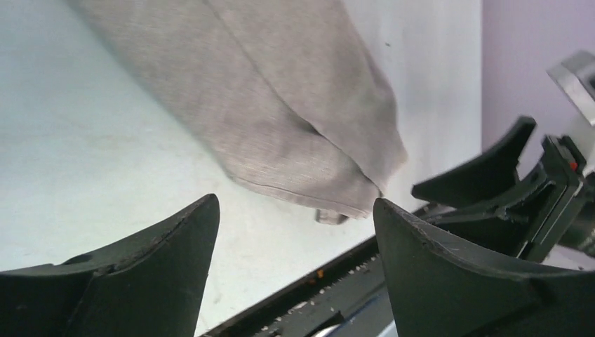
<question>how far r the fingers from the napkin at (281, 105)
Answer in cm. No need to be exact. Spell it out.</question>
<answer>sixteen centimetres</answer>
